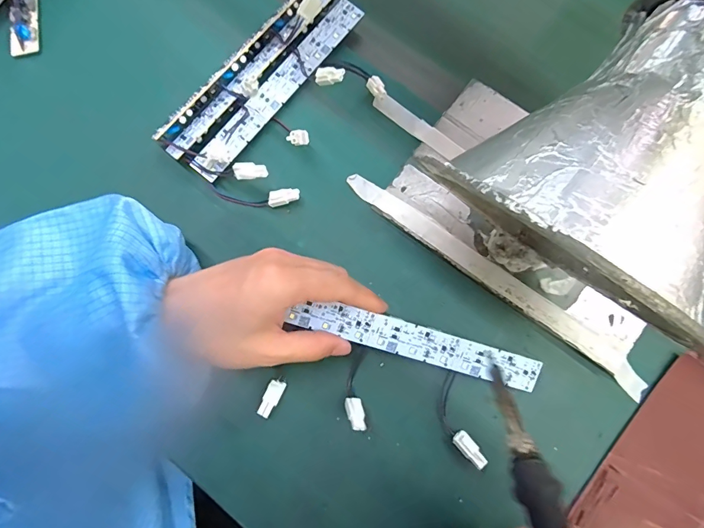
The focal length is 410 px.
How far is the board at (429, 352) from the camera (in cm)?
29.0
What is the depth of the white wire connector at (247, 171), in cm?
29.5
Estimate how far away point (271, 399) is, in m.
0.30
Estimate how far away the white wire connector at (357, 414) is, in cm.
28.6
